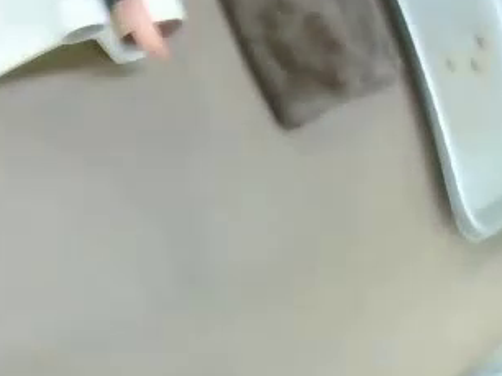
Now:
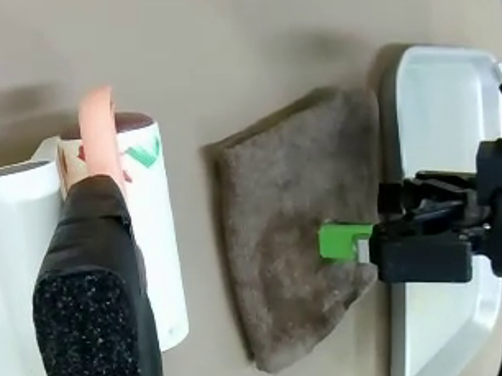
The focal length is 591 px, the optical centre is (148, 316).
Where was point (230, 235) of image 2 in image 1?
[234, 2]
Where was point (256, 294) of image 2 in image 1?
[264, 49]
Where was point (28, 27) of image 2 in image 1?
out of view
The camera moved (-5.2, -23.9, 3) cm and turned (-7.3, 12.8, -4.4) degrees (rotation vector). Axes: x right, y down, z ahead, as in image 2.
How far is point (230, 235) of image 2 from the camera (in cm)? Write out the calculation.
Match in image 1: (234, 2)
Lens distortion: too large to triangulate
Depth by eye ≈ 35.0 cm
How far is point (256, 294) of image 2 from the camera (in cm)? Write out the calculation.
Match in image 1: (264, 49)
Lens distortion: too large to triangulate
Depth by eye ≈ 37.2 cm
